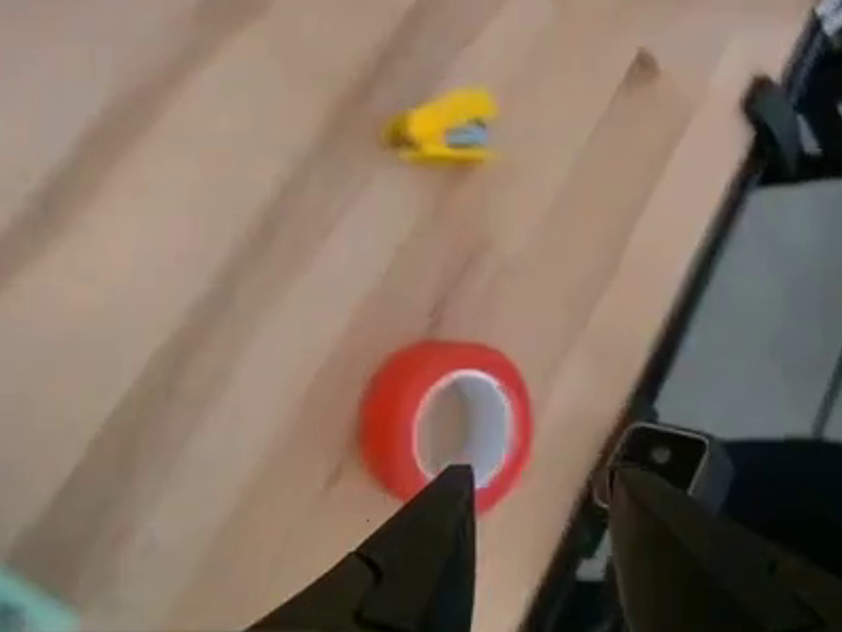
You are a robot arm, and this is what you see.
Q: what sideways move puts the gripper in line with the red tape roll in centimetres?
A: Left: 2.6 centimeters
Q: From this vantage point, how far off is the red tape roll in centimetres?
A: About 23.4 centimeters
